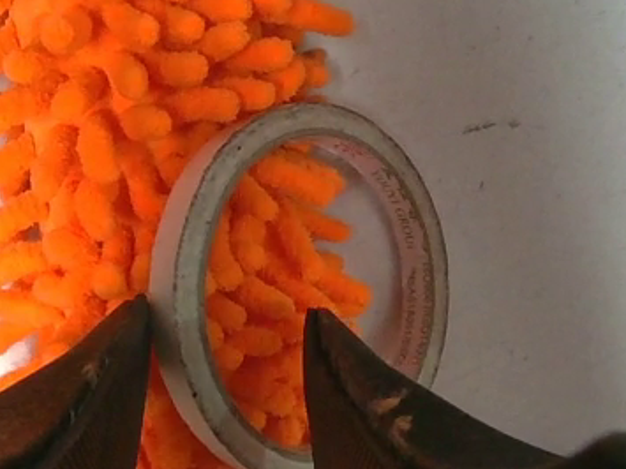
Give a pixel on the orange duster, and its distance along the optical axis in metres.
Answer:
(115, 18), 0.142 metres

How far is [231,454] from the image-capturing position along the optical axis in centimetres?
14.5

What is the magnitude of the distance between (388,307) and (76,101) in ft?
0.354

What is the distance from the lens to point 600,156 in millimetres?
222

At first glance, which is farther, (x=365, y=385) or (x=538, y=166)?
(x=538, y=166)

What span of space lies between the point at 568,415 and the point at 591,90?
0.100 m

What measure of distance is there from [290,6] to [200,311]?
6.9cm

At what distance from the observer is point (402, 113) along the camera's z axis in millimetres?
204

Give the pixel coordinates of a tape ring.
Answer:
(422, 267)

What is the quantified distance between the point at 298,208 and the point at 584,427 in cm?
12.2

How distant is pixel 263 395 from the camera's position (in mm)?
156

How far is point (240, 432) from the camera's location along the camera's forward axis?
0.480 ft

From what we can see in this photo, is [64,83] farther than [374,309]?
No

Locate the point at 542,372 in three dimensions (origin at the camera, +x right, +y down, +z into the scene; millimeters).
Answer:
(70, 43, 222)

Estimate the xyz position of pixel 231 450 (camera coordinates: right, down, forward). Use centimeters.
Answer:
(-1.7, 4.5, 14.5)

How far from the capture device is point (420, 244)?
0.643 ft

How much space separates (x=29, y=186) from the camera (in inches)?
6.14

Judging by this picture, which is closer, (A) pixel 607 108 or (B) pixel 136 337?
(B) pixel 136 337

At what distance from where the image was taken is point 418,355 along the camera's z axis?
195 mm
